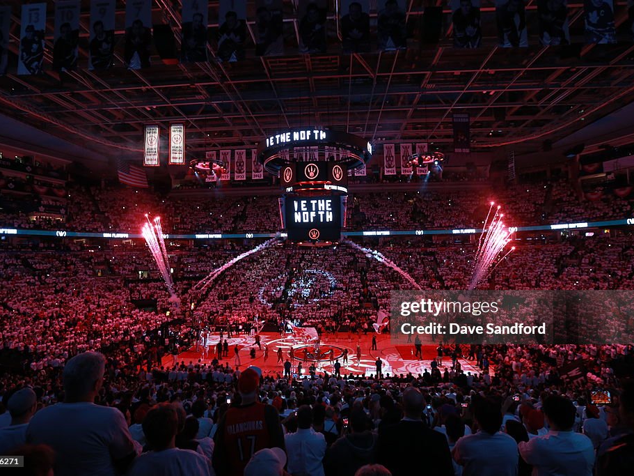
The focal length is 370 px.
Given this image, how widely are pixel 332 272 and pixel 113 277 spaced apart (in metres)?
21.1

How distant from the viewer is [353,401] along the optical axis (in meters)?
9.28

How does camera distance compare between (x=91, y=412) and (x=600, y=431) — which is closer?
(x=91, y=412)

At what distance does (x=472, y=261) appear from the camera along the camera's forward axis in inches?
1443

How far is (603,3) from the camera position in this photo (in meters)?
10.5

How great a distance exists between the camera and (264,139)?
16.8 metres

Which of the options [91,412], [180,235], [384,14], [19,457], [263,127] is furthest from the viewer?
[180,235]

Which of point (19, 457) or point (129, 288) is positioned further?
point (129, 288)

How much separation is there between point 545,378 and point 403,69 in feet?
49.5

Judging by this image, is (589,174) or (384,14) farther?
(589,174)

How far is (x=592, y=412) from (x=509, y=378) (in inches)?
348

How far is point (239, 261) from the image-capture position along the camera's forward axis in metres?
40.5

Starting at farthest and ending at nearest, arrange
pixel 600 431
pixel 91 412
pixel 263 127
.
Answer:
pixel 263 127
pixel 600 431
pixel 91 412

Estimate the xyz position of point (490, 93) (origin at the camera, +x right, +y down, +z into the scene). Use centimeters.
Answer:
(1033, -864, 2180)

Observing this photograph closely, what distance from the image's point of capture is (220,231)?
43.4 metres

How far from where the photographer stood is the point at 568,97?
22450 millimetres

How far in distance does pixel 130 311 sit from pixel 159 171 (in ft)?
59.7

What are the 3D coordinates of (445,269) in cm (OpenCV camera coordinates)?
(1260, 308, 3603)

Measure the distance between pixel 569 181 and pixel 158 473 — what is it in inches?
1737

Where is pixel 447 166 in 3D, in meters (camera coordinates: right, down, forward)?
(14.09, -7.77, 39.64)

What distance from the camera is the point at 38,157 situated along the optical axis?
36377mm

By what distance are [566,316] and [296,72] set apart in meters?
20.3

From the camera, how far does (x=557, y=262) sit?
106ft
